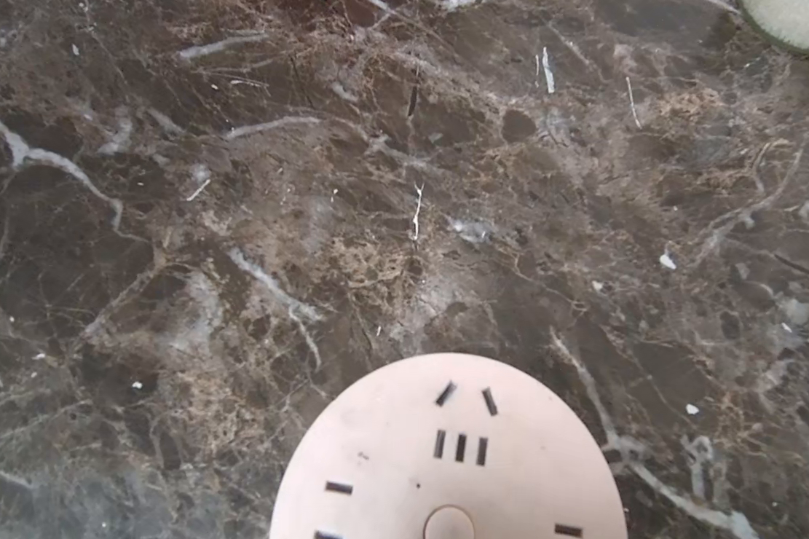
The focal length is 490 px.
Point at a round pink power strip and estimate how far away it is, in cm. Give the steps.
Pixel: (449, 481)
Edges: (279, 488), (618, 495)
Apparent span = sqrt((618 - 279)^2 + (495 - 488)^2) = 339 px
Real span ≈ 9.8 cm
Depth = focal length * real span / apparent span = 490 * 9.8 / 339 = 14.2 cm
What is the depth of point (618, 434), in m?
0.176
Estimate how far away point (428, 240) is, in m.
0.202
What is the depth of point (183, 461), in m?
0.171
